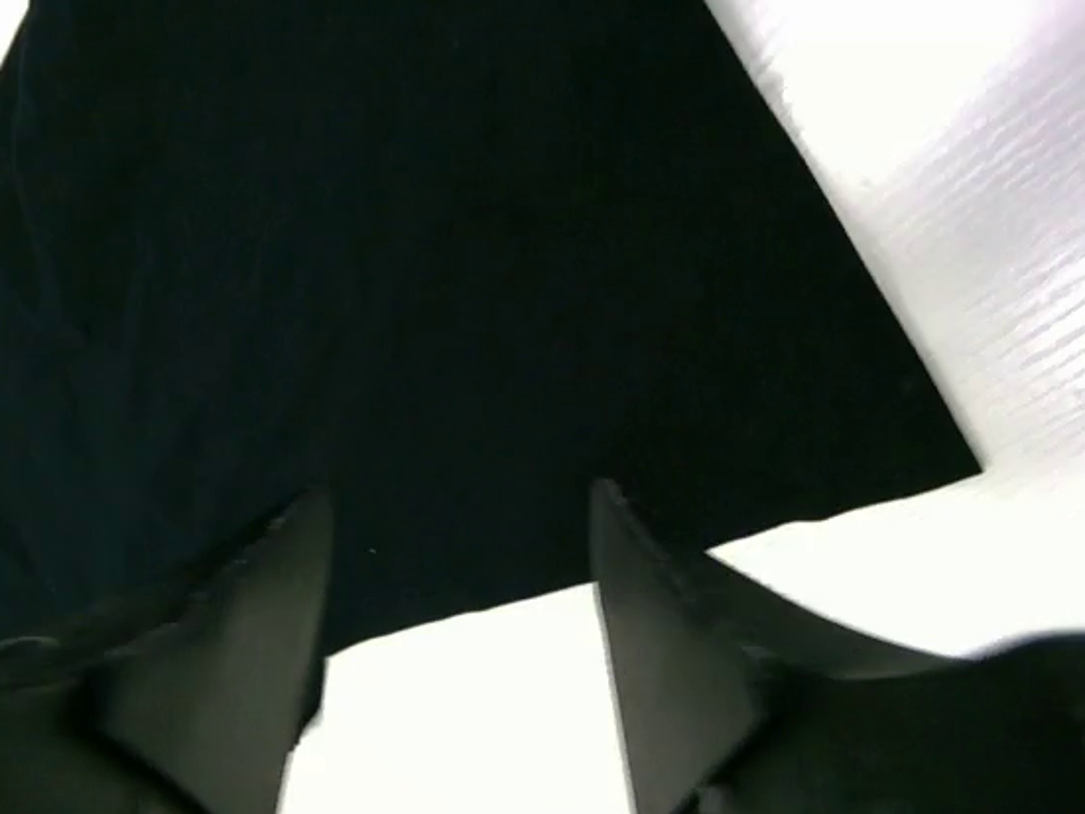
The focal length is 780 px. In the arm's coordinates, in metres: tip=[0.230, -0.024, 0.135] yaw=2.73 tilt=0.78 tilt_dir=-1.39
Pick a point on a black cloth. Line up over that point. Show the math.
Black cloth: at (432, 221)
Spot straight below the gripper: (646, 381)
Error right in the image ≈ -0.075 m
Error up in the image ≈ 0.049 m
Image right, in the arm's axes = (cos(yaw), sin(yaw)) = (cos(2.73), sin(2.73)) = (-0.916, 0.400)
Image up, in the arm's axes = (-sin(yaw), cos(yaw)) = (-0.400, -0.916)
Move = error right · image right + error up · image up = -0.075 · (-0.916, 0.400) + 0.049 · (-0.400, -0.916) = (0.049, -0.075) m
Goal = tip + move = (0.230, -0.024) + (0.049, -0.075) = (0.279, -0.099) m
Distance to move = √(0.049² + (-0.075)²) = 0.090 m
Lined up to begin with (within 0.02 m)? 0.090 ≥ 0.02, so no
